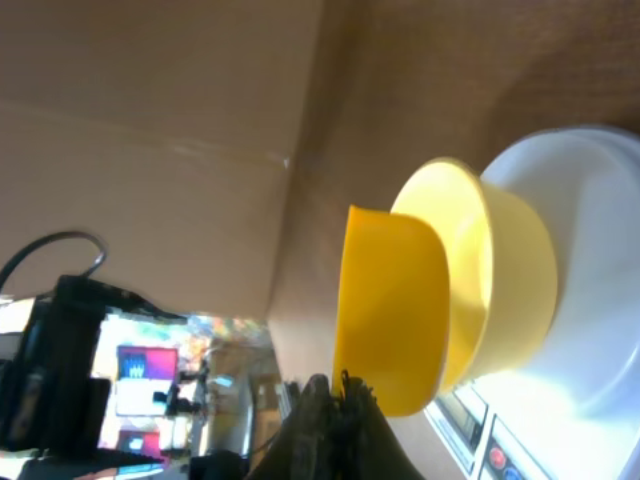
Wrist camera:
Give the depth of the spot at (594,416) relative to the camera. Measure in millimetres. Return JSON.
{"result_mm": 182}
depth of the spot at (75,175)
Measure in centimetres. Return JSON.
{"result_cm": 90.2}
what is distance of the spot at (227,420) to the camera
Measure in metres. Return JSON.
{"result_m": 2.041}
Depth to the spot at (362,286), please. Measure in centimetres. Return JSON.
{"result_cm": 11.6}
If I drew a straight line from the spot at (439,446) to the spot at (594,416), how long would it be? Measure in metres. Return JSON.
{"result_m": 0.173}
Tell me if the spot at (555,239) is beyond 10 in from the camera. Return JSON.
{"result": false}
